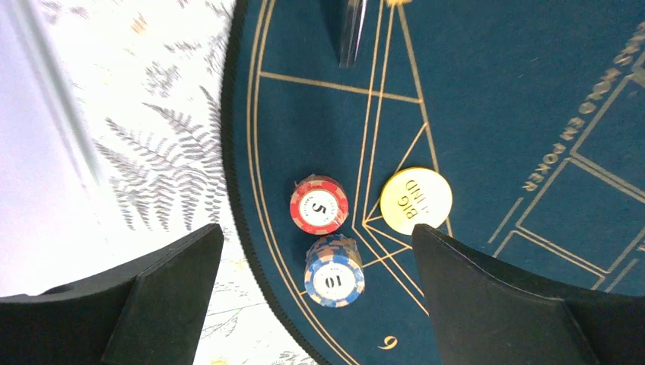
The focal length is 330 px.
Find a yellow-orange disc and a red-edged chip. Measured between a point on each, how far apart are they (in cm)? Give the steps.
Yellow-orange disc: pixel (415, 193), depth ≈ 23.1 cm
Red-edged chip: pixel (319, 207), depth ≈ 22.5 cm
Gap across the image ≈ 6.9 cm
Depth gap = 23.1 − 22.5 = 0.6 cm
Distance = √(gap across the image² + depth gap²) = √(6.9² + 0.6²) = 6.9 cm
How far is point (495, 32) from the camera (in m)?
0.21
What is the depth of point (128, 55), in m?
0.21
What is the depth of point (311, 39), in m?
0.21
